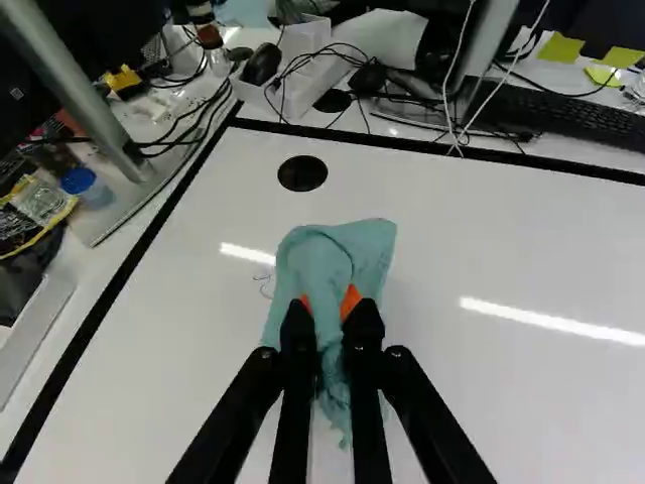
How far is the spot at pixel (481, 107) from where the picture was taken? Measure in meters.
0.423 m
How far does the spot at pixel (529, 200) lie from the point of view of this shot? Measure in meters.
0.395 m
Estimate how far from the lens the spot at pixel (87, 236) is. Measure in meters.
0.407 m
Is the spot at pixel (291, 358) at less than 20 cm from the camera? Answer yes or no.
Yes
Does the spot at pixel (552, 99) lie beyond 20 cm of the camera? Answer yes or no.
Yes
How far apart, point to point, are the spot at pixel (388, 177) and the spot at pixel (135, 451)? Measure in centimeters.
48.6 cm
